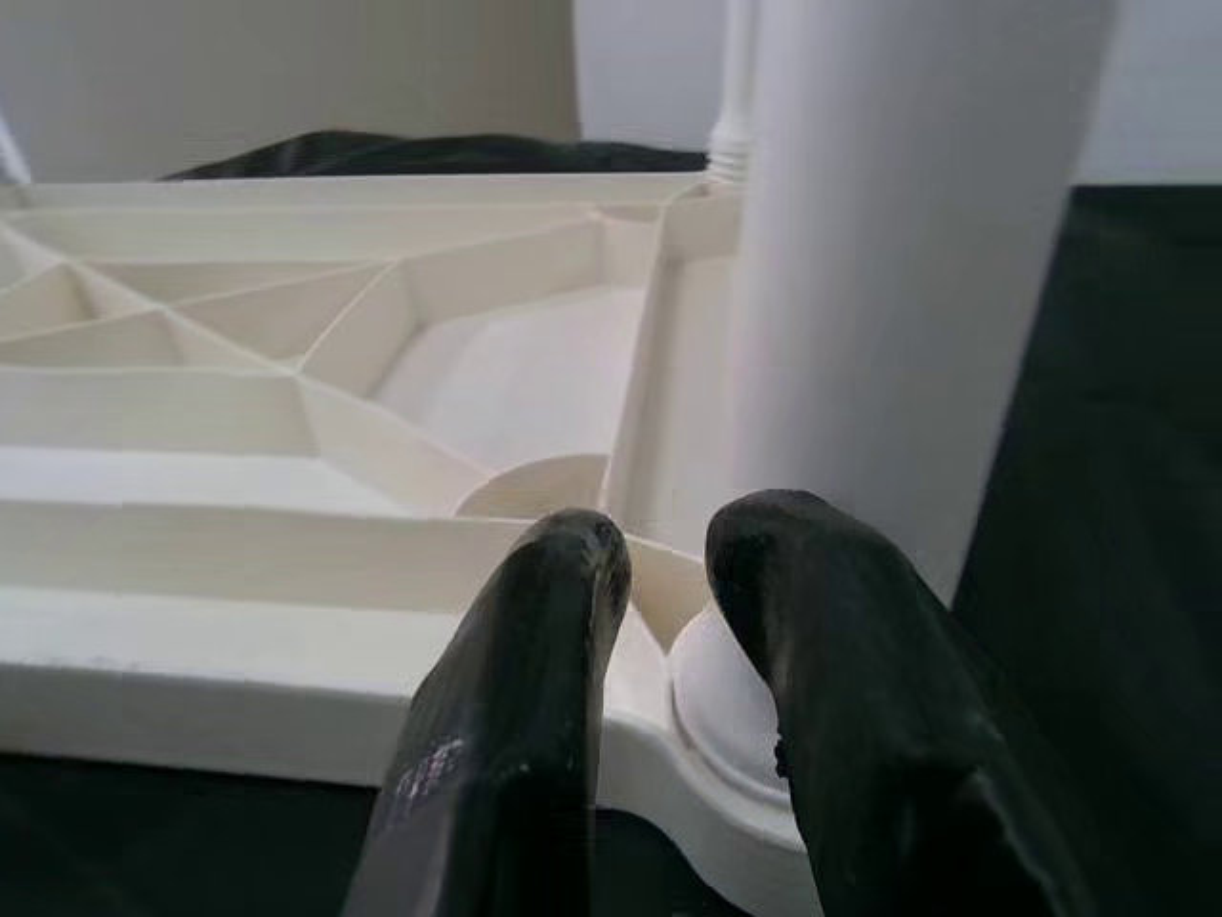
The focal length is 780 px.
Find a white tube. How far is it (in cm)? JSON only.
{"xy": [923, 123], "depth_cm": 7.3}
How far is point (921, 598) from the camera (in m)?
0.070
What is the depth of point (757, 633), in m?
0.086
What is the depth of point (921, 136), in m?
0.073
